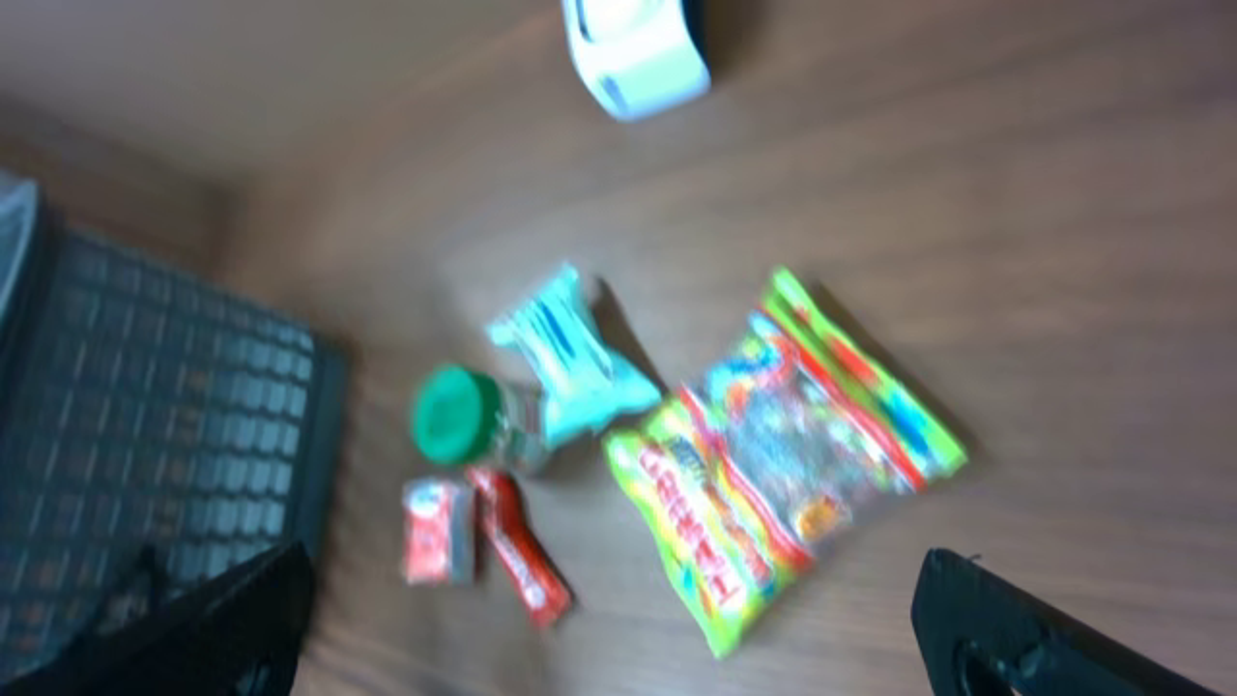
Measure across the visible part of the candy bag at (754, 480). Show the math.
True span ~ 17.5 cm
Edges: (665, 569), (875, 361)
Span in pixels = sqrt((875 - 665)**2 + (569 - 361)**2) = 296 px
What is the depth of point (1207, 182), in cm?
29.0
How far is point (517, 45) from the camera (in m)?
0.61
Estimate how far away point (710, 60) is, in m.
0.47
